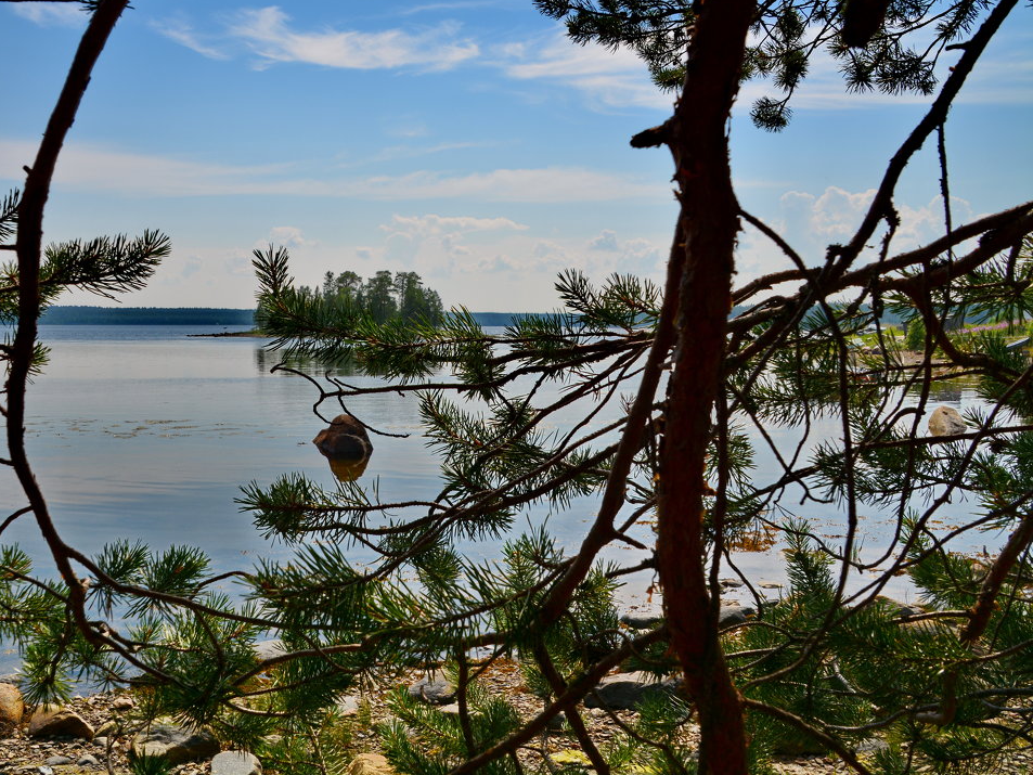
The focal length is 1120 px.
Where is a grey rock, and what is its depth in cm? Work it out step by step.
Location: (173, 744)
Endpoints: (131, 741), (219, 747)
Span in the image = √((219 − 131)² + (747 − 741)²) = 88 px
Real span ≈ 38.0 cm
Depth = focal length × real span ÷ span in the image = 1120 × 38.0 ÷ 88 = 483.6 cm
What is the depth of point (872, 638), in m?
2.354
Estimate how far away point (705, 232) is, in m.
1.758
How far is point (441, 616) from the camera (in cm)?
199.3
